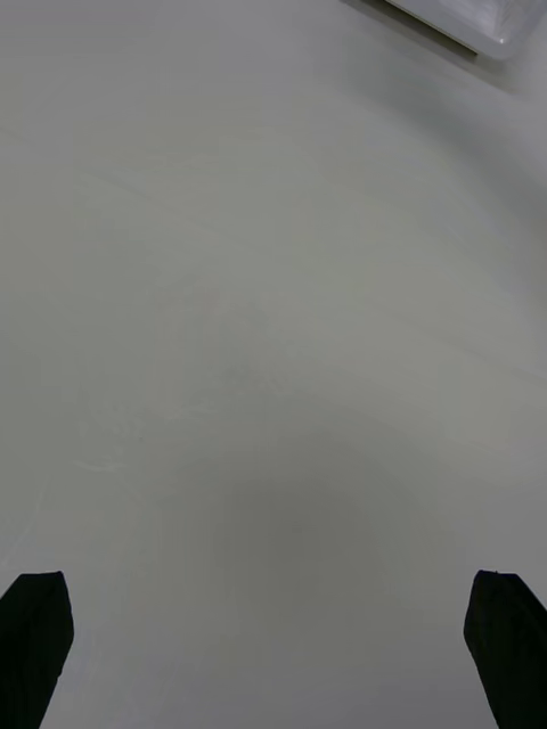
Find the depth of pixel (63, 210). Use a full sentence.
From where the picture was taken, pixel (63, 210) is about 34.8 centimetres away.
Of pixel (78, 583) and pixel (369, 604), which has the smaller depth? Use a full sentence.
Of pixel (78, 583) and pixel (369, 604), the lower depth value goes to pixel (78, 583).
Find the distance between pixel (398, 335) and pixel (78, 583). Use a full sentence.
Between pixel (398, 335) and pixel (78, 583), the distance is 30.3 centimetres.
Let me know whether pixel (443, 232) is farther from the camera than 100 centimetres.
No.
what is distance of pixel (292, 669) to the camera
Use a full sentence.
The distance between the lens and pixel (292, 669) is 27.0 centimetres.
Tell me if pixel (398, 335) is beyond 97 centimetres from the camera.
No.
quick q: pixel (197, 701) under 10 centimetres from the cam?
No.
